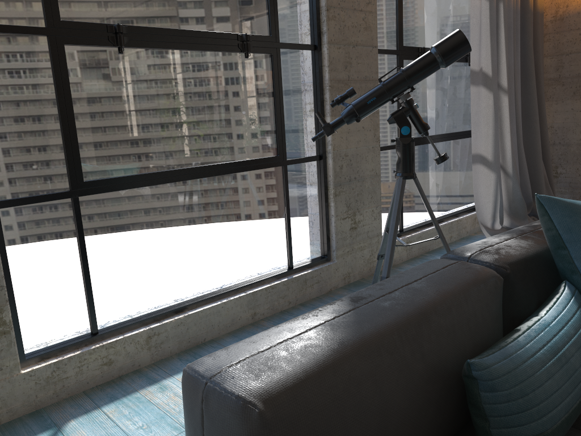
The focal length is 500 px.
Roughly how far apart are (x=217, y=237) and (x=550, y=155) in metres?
3.21

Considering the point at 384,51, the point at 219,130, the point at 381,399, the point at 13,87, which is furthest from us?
the point at 384,51

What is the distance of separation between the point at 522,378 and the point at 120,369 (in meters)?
1.75

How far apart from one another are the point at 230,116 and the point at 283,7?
681 millimetres

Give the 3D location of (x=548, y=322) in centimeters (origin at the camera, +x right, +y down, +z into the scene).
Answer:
(58, 23, 112)

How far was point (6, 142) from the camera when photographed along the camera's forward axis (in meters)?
1.86

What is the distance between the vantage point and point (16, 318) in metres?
1.93

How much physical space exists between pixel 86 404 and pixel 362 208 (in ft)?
6.30

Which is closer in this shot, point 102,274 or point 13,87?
point 13,87

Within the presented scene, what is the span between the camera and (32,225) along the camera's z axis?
195 centimetres

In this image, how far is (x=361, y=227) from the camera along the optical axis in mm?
3210

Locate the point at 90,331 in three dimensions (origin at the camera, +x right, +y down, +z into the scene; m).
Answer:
(-0.86, 0.49, 2.16)

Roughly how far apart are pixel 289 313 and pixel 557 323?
178 cm

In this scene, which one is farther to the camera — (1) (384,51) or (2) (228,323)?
(1) (384,51)

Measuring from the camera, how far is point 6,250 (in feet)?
6.24

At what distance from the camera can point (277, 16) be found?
8.67 ft

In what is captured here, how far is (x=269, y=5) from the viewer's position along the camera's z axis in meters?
2.61

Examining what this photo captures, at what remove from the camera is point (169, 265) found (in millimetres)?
2380

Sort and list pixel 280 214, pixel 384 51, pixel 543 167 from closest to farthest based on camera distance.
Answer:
pixel 280 214
pixel 384 51
pixel 543 167

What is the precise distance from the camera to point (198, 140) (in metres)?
2.41

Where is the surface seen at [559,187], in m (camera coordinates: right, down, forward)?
(2.53, -0.29, 4.74)

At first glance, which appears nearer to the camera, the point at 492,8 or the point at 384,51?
the point at 384,51

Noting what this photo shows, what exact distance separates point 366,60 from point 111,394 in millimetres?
2299
